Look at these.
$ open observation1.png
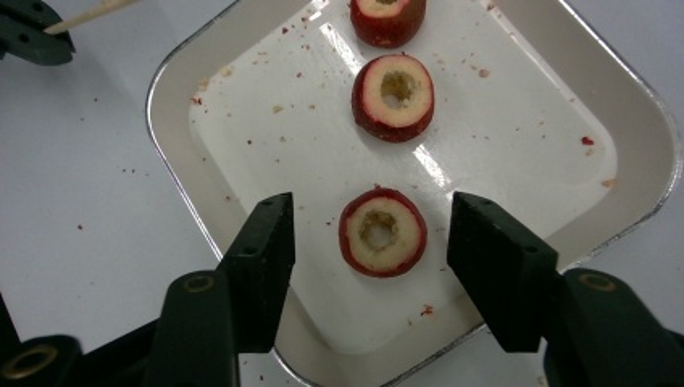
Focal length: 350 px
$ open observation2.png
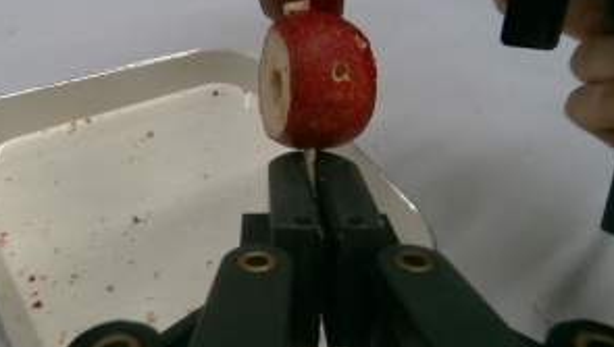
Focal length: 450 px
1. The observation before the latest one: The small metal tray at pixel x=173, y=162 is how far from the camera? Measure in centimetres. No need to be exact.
14 cm
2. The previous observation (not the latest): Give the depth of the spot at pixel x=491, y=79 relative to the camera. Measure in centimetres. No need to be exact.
13 cm
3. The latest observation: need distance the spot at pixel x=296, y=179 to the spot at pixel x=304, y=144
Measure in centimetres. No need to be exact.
1 cm
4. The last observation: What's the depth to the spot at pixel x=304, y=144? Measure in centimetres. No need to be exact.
10 cm
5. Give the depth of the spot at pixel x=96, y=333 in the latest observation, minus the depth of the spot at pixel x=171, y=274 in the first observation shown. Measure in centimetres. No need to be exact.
-9 cm
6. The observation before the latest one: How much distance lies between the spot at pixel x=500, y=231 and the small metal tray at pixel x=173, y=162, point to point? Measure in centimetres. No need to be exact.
12 cm
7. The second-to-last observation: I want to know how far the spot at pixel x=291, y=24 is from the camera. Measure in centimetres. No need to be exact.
15 cm
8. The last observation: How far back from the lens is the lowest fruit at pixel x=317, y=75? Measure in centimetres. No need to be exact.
9 cm
